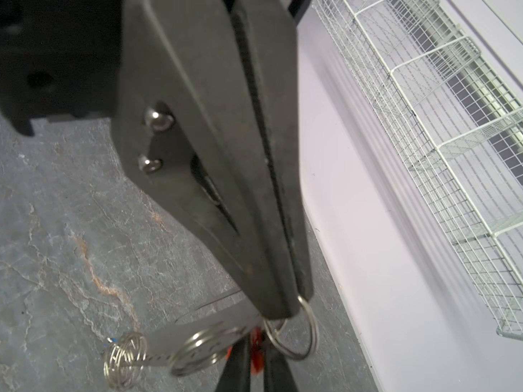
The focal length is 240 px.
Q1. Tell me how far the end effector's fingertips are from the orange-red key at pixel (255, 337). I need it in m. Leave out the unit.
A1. 0.010

